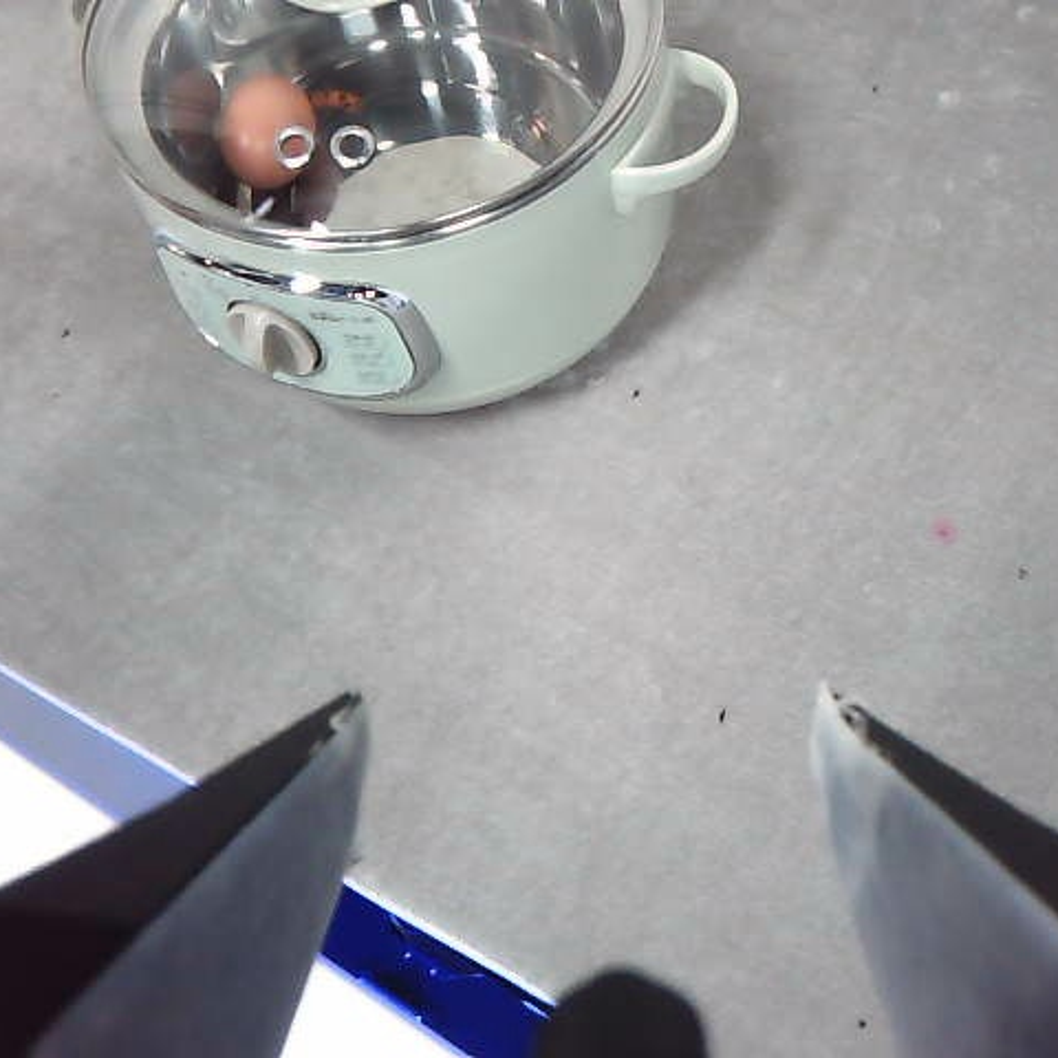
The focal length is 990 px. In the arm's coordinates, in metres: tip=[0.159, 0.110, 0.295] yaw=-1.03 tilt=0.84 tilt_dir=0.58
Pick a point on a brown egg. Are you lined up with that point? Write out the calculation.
Brown egg: pixel (263, 117)
Where the gripper would land if lowered straight down: (625, 923)
Offset right in the picture ≈ -0.165 m
Offset up in the picture ≈ 0.333 m
Picture right, in the arm's axes = (cos(yaw), sin(yaw)) = (cos(-1.03), sin(-1.03)) = (0.515, -0.857)
Picture up, in the arm's axes = (-sin(yaw), cos(yaw)) = (0.857, 0.515)
Move = offset right × picture right + offset up × picture up = -0.165 × (0.515, -0.857) + 0.333 × (0.857, 0.515) = (0.200, 0.313) m
New position = tip + move = (0.159, 0.110) + (0.200, 0.313) = (0.359, 0.423) m
Distance to move = √(0.200² + 0.313²) = 0.371 m
Lined up (within 0.02 m)? 0.371 ≥ 0.02, so no
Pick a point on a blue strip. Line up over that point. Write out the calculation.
Blue strip: pixel (406, 962)
Where the gripper would land if lowered straight down: (625, 923)
Offset right in the picture ≈ -0.084 m
Offset up in the picture ≈ -0.014 m
Picture right, in the arm's axes = (cos(yaw), sin(yaw)) = (cos(-1.03), sin(-1.03)) = (0.515, -0.857)
Picture up, in the arm's axes = (-sin(yaw), cos(yaw)) = (0.857, 0.515)
Move = offset right × picture right + offset up × picture up = -0.084 × (0.515, -0.857) + (-0.014) × (0.857, 0.515) = (-0.055, 0.065) m
New position = tip + move = (0.159, 0.110) + (-0.055, 0.065) = (0.104, 0.175) m
Distance to move = √((-0.055)² + 0.065²) = 0.085 m
Lined up before moving (within 0.02 m)? 0.085 ≥ 0.02, so no
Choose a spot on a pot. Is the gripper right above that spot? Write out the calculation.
Pot: pixel (415, 241)
Where the gripper would land if lowered straight down: (625, 923)
Offset right in the picture ≈ -0.077 m
Offset up in the picture ≈ 0.223 m
Picture right, in the arm's axes = (cos(yaw), sin(yaw)) = (cos(-1.03), sin(-1.03)) = (0.515, -0.857)
Picture up, in the arm's axes = (-sin(yaw), cos(yaw)) = (0.857, 0.515)
Move = offset right × picture right + offset up × picture up = -0.077 × (0.515, -0.857) + 0.223 × (0.857, 0.515) = (0.151, 0.181) m
New position = tip + move = (0.159, 0.110) + (0.151, 0.181) = (0.310, 0.291) m
Distance to move = √(0.151² + 0.181²) = 0.236 m
Lined up (within 0.02 m)? 0.236 ≥ 0.02, so no
